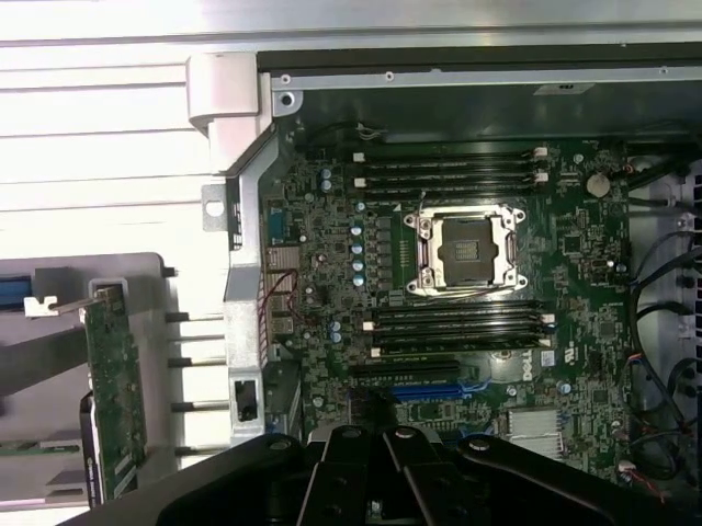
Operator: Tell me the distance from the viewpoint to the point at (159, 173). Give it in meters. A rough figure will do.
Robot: 0.37 meters.
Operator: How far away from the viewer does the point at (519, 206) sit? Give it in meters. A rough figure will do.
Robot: 0.36 meters.
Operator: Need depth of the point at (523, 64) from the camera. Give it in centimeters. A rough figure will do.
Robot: 22 centimeters.
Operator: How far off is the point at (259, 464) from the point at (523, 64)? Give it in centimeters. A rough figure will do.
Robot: 22 centimeters.
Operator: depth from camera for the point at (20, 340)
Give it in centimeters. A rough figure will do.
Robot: 36 centimeters.
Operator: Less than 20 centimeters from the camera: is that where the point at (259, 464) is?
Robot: Yep.
